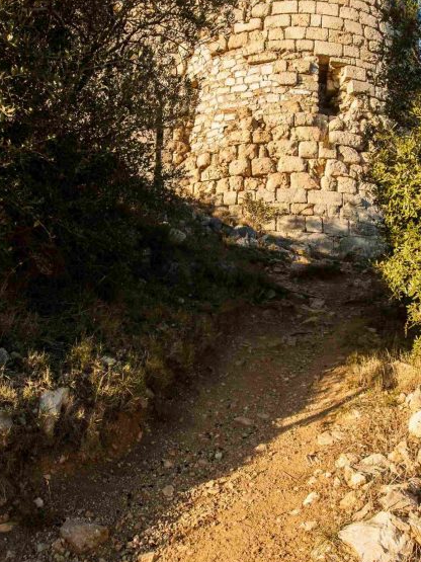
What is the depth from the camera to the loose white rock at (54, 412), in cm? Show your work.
Edges: (67, 387), (44, 431)
Physical span across the line of sight ≈ 33.3 cm
Span in pixels = √((67 − 44)² + (431 − 387)²) = 50 px
Focal length ≈ 570 px
Distance from the camera = focal length × physical span ÷ span in pixels = 570 × 33.3 ÷ 50 = 379.6 cm
